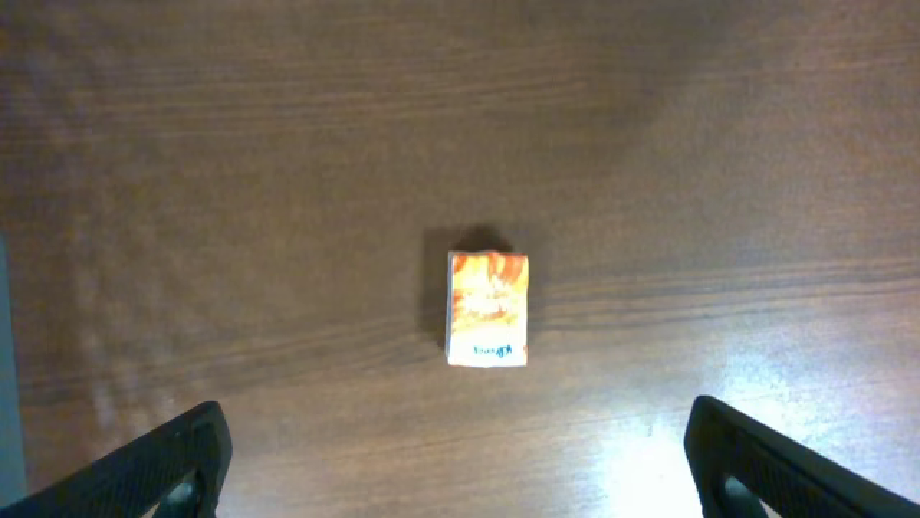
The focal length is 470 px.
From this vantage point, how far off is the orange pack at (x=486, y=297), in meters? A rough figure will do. ~0.31 meters.
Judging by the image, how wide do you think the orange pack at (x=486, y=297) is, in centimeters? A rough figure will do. ~5 centimeters.
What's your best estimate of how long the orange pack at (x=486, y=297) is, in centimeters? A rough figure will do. ~8 centimeters.
